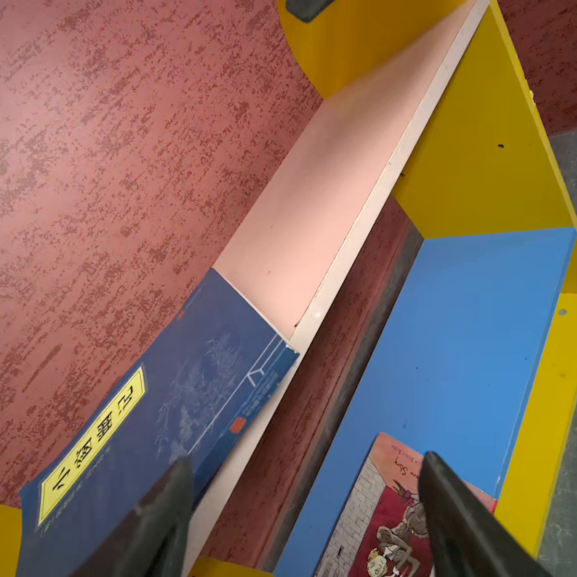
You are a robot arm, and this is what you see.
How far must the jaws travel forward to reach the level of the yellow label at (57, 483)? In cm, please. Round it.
approximately 7 cm

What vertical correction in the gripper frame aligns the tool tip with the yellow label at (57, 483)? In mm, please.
down: 102 mm

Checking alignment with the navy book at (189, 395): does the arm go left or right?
left

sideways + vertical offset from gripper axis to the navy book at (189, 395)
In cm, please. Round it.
left: 6 cm / down: 3 cm

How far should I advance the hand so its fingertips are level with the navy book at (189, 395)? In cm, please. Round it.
approximately 6 cm

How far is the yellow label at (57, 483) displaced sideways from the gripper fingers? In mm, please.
left: 150 mm

